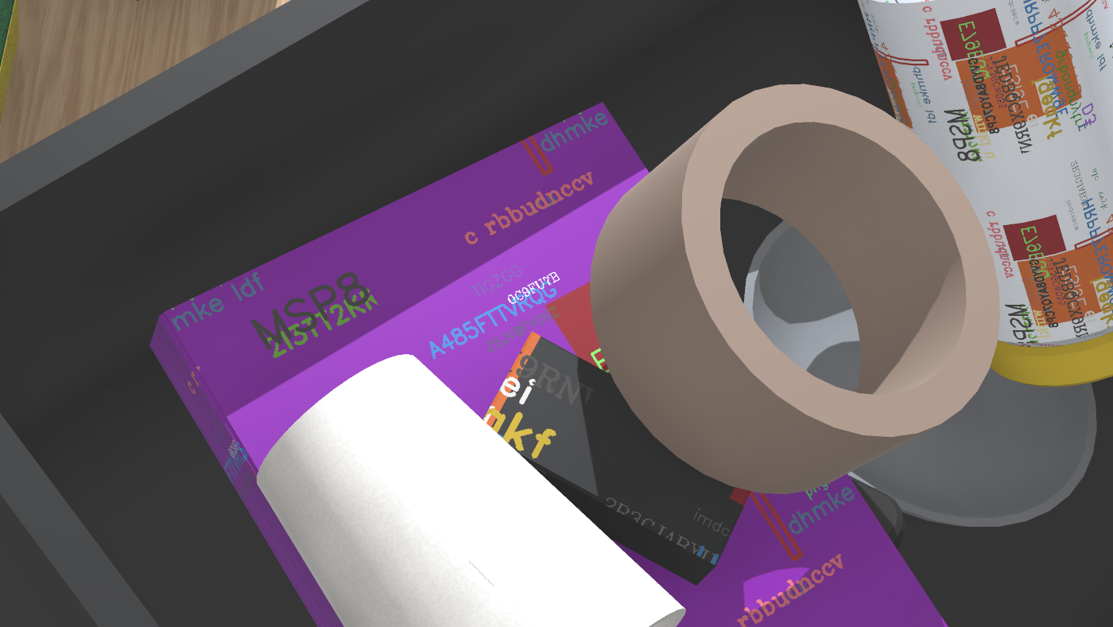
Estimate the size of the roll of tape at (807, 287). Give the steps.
True size ≈ 10.9 cm
Endpoints: (645, 425), (948, 169)
Size in the image = √((948 - 645)² + (425 - 169)²) = 397 px
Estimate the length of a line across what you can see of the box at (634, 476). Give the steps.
True size ≈ 7.3 cm
Endpoints: (509, 372), (723, 550)
Size in the image = √((723 - 509)² + (550 - 372)²) = 278 px
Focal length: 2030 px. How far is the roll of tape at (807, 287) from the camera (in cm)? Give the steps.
Distance = focal length × true size / size in the image = 2030 × 10.9 / 397 = 55.7 cm
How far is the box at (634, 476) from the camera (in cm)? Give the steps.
Distance = focal length × true size / size in the image = 2030 × 7.3 / 278 = 53.3 cm
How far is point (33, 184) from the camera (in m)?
0.479
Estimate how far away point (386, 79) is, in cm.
57.8
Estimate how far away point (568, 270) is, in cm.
57.8
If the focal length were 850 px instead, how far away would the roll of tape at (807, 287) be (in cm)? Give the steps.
Distance = focal length × true size / size in the image = 850 × 10.9 / 397 = 23.3 cm
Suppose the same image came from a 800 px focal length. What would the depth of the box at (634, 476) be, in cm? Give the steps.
Distance = focal length × true size / size in the image = 800 × 7.3 / 278 = 21.0 cm
